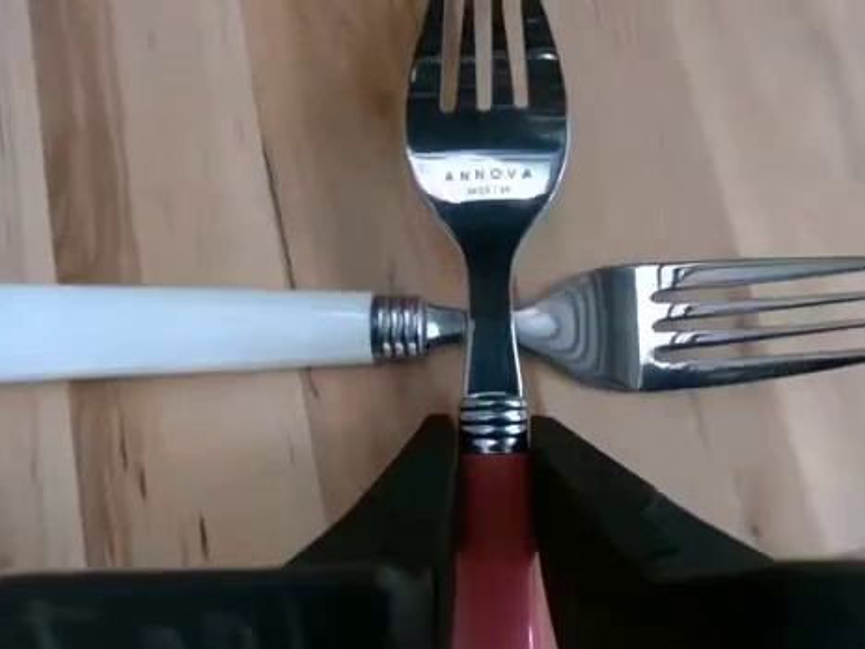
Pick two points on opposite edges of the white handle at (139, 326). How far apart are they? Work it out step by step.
Actual span ≈ 1.5 cm
Opposite edges: (139, 288), (139, 375)
Apparent span = 375 - 288 = 87 px
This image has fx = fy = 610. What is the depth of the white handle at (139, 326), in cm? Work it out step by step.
Depth = focal length · actual span / apparent span = 610 · 1.5 / 87 = 10.5 cm
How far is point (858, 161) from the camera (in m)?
0.116
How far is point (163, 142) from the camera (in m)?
0.116
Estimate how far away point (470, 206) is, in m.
0.099
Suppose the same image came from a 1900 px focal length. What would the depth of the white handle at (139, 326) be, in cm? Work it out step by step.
Depth = focal length · actual span / apparent span = 1900 · 1.5 / 87 = 32.8 cm
